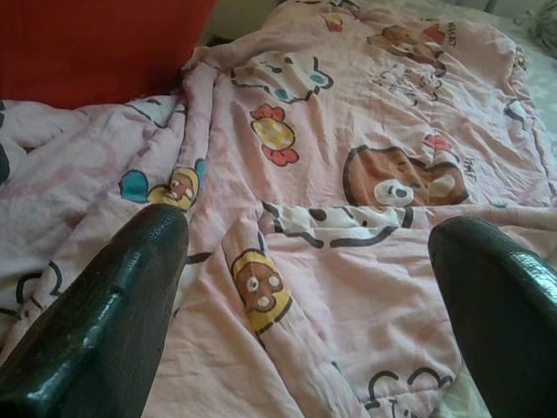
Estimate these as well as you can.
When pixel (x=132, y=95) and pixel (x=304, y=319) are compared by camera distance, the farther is pixel (x=132, y=95).
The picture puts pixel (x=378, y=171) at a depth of 55.1 centimeters.
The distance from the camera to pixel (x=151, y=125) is 46.2 centimeters.
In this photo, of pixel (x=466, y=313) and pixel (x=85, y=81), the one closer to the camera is pixel (x=466, y=313).
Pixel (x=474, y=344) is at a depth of 8.1 centimeters.
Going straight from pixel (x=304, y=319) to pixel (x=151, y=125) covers 30.1 centimeters.
